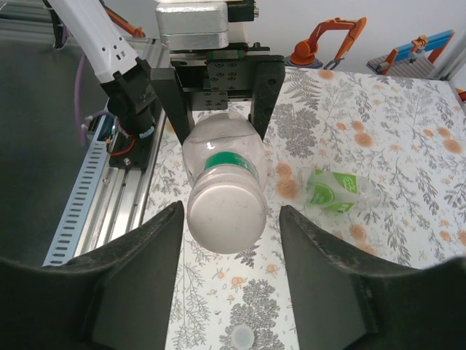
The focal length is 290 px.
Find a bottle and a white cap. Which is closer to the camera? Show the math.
Bottle: at (329, 189), depth: about 47.6 cm
White cap: at (227, 204), depth: about 13.6 cm
Compare the depths: 13.6 < 47.6
Closer to the camera: white cap
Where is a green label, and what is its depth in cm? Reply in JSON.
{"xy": [222, 158], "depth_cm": 17.0}
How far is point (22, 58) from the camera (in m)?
0.68
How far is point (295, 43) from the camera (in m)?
0.76
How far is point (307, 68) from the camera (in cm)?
74.0
